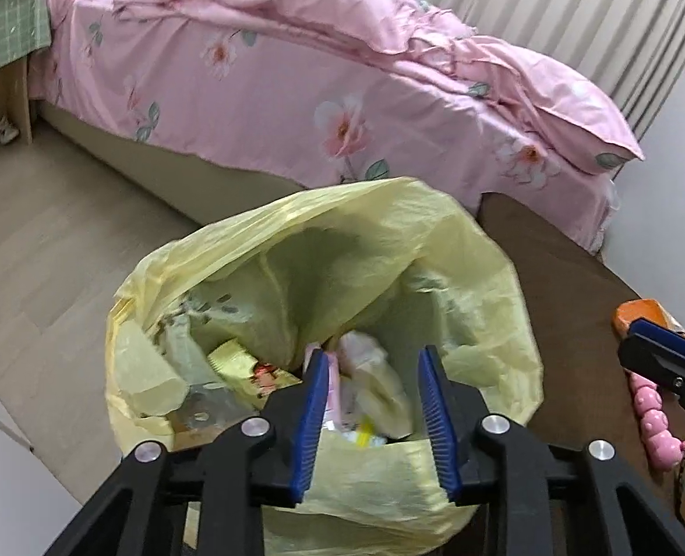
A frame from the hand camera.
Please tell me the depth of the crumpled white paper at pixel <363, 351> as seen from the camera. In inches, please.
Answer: Around 11.4 inches.
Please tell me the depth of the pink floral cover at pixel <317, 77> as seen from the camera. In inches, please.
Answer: Around 21.2 inches.
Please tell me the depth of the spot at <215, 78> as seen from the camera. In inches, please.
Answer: Around 24.0 inches.
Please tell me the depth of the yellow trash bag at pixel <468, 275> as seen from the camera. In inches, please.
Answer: Around 11.1 inches.
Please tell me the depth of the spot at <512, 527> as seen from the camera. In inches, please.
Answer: Around 1.8 inches.
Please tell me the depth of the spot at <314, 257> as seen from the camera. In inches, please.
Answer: Around 11.7 inches.
